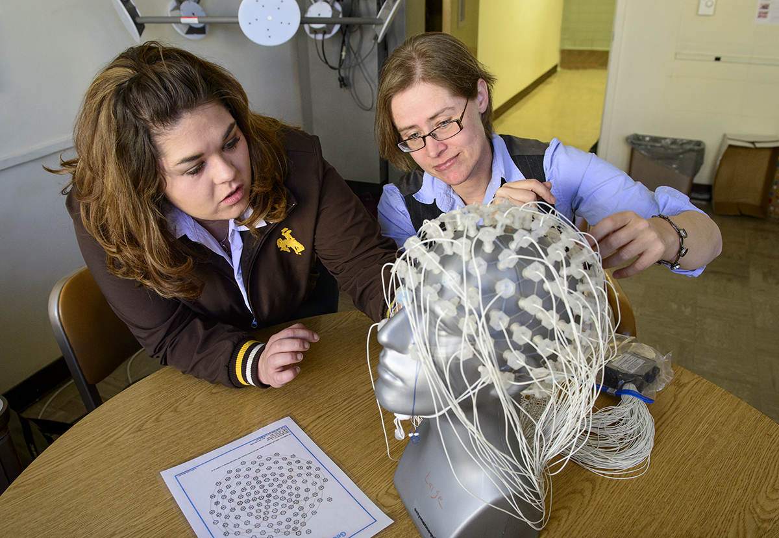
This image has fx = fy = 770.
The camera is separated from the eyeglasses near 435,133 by 1.4 m.
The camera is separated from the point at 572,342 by 1.0 m.
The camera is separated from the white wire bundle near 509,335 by 1.0 m.
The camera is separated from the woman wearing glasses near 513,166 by 1.5 m.
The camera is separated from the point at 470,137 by 1.4 m.
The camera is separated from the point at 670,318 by 2.2 m.
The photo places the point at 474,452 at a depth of 1.1 m.
